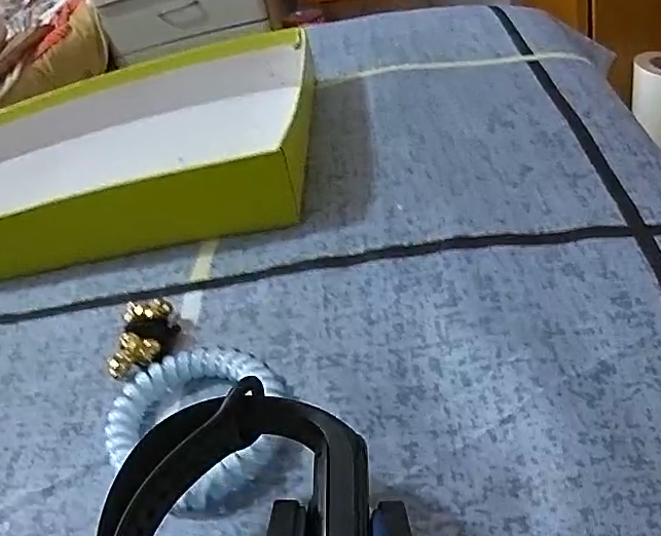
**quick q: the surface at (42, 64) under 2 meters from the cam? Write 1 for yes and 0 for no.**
1

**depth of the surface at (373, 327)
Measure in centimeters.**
About 19 centimeters from the camera.

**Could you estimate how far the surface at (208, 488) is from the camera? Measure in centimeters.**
Approximately 15 centimeters.

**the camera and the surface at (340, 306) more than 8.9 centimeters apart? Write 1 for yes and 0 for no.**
1

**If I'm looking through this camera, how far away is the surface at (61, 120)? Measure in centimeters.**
36 centimeters, roughly.

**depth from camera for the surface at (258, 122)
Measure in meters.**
Roughly 0.32 meters.

